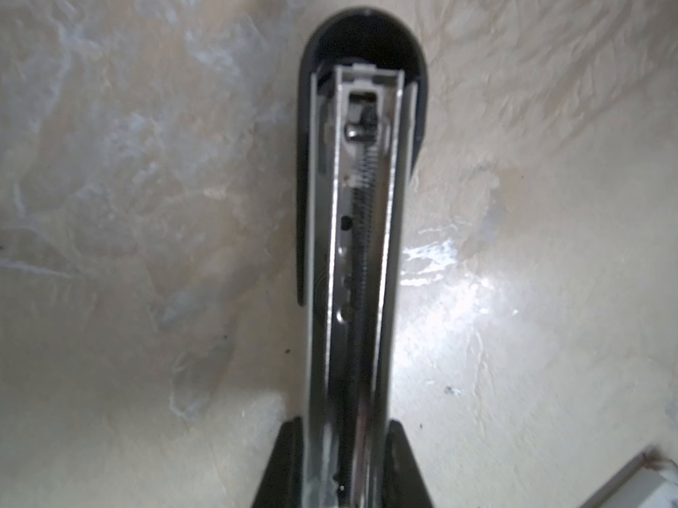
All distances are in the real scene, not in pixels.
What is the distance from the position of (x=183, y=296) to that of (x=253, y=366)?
29 mm

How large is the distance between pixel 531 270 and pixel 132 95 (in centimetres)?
13.0

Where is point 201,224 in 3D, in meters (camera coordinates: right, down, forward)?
(-0.038, -0.008, 0.095)

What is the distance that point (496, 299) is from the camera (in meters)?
0.12

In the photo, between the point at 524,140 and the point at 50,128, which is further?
the point at 524,140

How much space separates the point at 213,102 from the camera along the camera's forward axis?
8.9 centimetres

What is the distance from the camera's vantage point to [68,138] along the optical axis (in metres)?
0.09

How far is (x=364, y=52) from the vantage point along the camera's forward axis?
7.3 cm

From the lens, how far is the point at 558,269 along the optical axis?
0.12 metres

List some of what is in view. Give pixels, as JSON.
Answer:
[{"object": "stapler", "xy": [356, 269]}]

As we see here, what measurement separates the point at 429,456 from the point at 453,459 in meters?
0.01

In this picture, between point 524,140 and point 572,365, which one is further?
point 572,365

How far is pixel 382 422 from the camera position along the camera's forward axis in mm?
80

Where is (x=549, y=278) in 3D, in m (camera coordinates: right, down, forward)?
(0.074, 0.008, 0.120)

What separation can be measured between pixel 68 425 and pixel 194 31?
0.356ft

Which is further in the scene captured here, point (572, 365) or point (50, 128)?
point (572, 365)

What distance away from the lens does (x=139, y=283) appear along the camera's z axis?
95mm

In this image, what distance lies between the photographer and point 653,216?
0.12m
